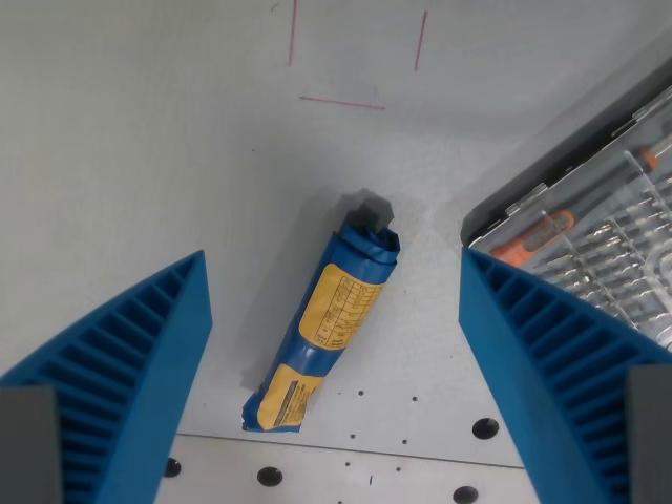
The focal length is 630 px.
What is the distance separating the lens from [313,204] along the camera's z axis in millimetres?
358

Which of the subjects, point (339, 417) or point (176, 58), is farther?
point (339, 417)

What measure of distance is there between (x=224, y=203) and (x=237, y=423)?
0.521ft

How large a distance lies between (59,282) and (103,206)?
0.059m

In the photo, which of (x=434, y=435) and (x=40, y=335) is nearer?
(x=40, y=335)

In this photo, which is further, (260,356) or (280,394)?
(260,356)

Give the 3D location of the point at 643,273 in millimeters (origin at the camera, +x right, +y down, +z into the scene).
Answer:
(170, 8, 359)

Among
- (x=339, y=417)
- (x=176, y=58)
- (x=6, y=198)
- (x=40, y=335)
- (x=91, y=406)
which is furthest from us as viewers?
(x=339, y=417)

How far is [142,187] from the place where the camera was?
13.87 inches

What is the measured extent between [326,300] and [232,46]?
0.466ft

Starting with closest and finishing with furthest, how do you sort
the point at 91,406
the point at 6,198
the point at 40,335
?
the point at 91,406 → the point at 6,198 → the point at 40,335

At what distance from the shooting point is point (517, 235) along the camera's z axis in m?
0.351

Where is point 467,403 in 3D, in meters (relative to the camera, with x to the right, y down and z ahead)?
(0.085, 0.096, 0.423)

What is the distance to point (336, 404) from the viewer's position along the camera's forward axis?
0.421 m

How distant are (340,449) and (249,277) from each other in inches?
5.82

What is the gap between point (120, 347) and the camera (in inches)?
4.46

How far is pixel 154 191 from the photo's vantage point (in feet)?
1.160

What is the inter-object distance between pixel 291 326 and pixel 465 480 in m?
0.185

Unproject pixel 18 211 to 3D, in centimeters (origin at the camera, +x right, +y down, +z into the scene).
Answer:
(-17.9, -2.6, 35.7)

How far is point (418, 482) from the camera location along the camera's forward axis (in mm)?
454

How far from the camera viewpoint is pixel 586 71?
0.328 metres

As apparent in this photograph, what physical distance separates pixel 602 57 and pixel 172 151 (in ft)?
0.749

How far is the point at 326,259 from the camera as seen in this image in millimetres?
353
